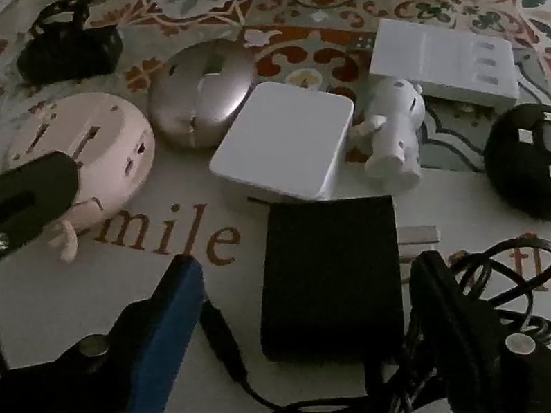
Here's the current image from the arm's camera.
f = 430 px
(1) Which has fewer pixel columns between it and the image's left edge: the black power adapter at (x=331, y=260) or the silver mouse?
Solution: The silver mouse.
(2) To move the view from the silver mouse over to the black power adapter, should the frame pan right or left?
Solution: Right.
